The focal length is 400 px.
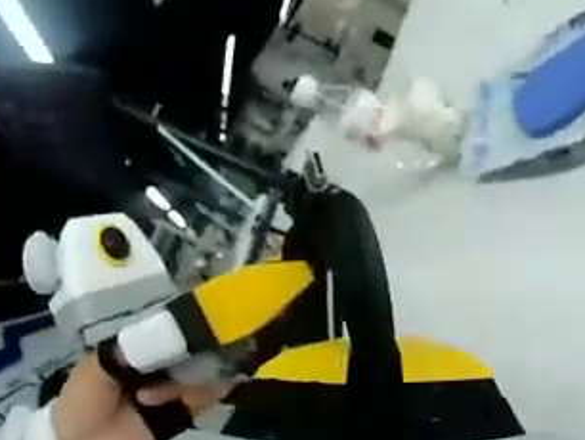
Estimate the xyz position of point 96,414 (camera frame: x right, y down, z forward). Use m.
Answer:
(-0.122, 0.120, 0.204)

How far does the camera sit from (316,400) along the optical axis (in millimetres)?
80

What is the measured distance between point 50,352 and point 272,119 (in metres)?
4.220

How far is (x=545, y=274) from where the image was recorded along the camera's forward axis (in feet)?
0.684

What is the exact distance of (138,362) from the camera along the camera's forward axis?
16.5 cm

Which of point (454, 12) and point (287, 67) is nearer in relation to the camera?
point (454, 12)

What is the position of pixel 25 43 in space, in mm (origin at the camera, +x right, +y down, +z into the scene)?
(-1721, -978, 1943)

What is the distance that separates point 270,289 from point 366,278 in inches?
2.50

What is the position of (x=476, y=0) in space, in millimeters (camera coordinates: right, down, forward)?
(263, -317, 483)

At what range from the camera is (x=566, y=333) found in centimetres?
17.4

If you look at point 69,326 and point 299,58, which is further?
point 299,58

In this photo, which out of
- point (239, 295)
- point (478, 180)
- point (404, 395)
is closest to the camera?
point (404, 395)

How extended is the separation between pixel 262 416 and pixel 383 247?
0.434 metres

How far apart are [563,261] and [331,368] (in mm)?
180

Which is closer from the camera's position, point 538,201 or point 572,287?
point 572,287

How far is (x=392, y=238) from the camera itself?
0.478 m

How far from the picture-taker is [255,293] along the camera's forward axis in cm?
15.5

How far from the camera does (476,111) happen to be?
0.326 m

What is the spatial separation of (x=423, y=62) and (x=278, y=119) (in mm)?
5119

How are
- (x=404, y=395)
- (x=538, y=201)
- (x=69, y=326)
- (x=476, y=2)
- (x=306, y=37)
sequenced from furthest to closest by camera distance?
(x=306, y=37)
(x=476, y=2)
(x=538, y=201)
(x=69, y=326)
(x=404, y=395)

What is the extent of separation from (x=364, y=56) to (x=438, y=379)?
5069 mm

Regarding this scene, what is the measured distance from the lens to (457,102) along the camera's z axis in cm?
43.1

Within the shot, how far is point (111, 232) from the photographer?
226 millimetres
